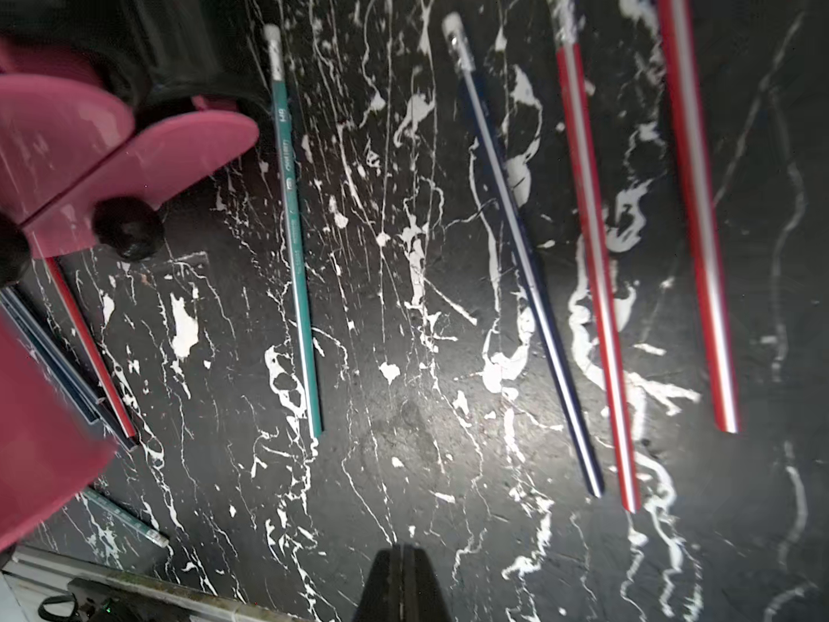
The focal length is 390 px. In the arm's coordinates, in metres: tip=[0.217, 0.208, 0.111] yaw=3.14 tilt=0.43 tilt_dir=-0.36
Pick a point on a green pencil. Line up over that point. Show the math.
Green pencil: at (283, 123)
Spot straight below the gripper: (488, 398)
Gap right in the image ≈ -0.101 m
Gap up in the image ≈ 0.115 m
Image right, in the arm's axes = (cos(yaw), sin(yaw)) = (cos(3.14), sin(3.14)) = (-1.000, 0.002)
Image up, in the arm's axes = (-sin(yaw), cos(yaw)) = (-0.002, -1.000)
Move = gap right · image right + gap up · image up = -0.101 · (-1.000, 0.002) + 0.115 · (-0.002, -1.000) = (0.101, -0.115) m
Target = tip + move = (0.217, 0.208) + (0.101, -0.115) = (0.318, 0.093) m
Distance to move = √(0.101² + (-0.115)²) = 0.153 m
Already lined up (within 0.02 m)? 0.153 ≥ 0.02, so no
